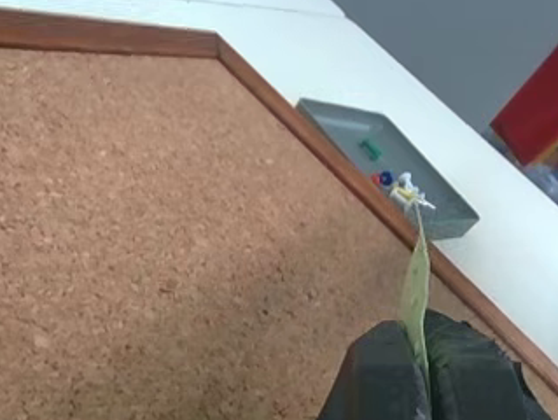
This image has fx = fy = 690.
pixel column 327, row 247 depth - 25.4cm
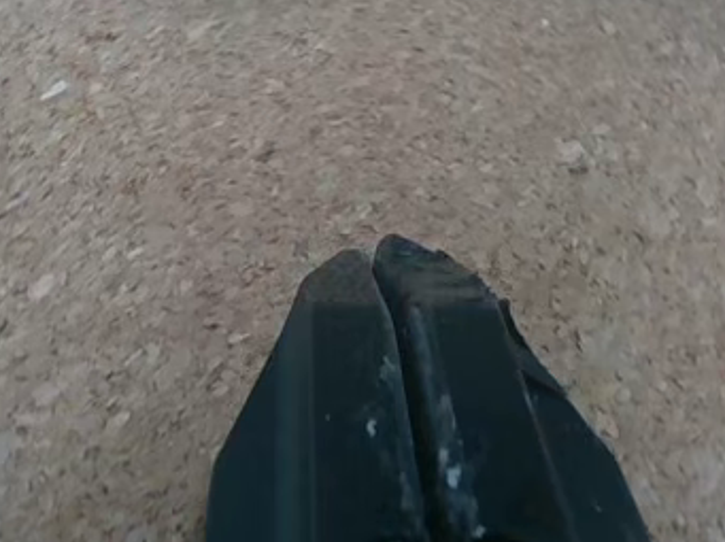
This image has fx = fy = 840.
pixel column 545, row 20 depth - 13.7cm
